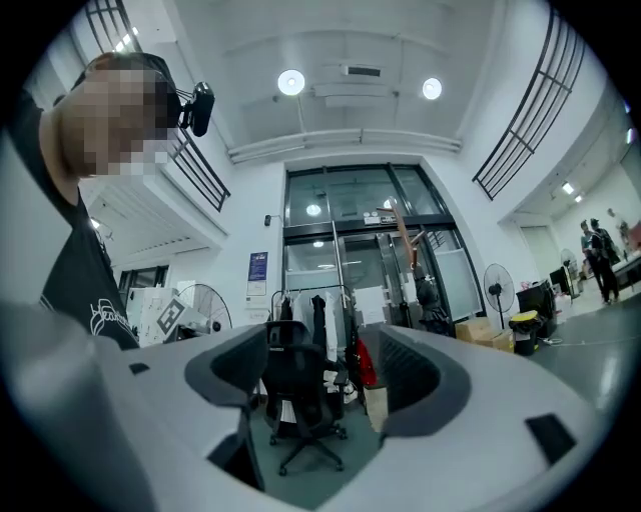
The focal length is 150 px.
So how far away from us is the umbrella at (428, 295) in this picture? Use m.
0.46 m.
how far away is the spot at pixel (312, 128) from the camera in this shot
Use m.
2.88 m.
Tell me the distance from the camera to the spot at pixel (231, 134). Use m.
2.60 m.
